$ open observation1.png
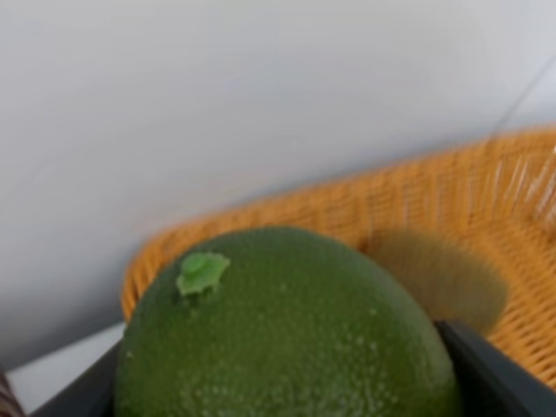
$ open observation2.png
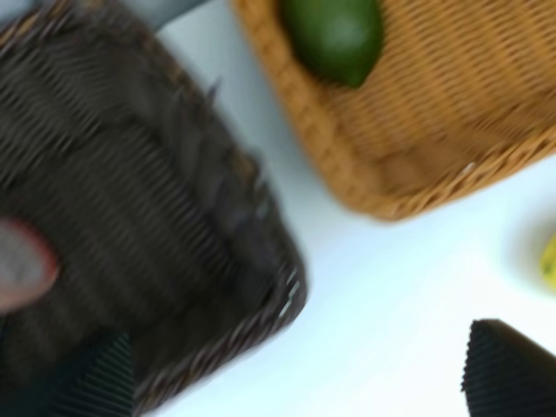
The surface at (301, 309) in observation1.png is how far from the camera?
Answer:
7.9 centimetres
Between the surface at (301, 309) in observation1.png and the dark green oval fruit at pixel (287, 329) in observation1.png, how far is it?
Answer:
0.4 centimetres
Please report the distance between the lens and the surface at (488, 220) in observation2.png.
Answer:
34.8 centimetres
